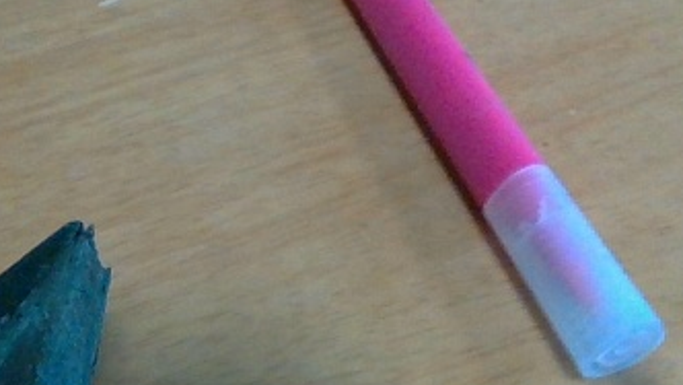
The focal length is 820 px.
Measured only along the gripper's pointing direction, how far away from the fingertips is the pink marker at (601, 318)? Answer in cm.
2.0 cm
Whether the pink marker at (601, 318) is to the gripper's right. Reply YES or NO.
YES
